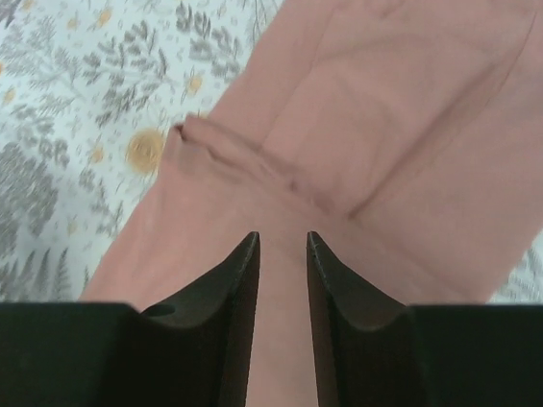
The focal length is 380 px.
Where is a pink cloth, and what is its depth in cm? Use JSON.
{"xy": [406, 117], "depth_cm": 25.4}
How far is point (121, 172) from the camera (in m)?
0.320
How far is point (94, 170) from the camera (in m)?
0.330
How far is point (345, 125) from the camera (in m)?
0.267
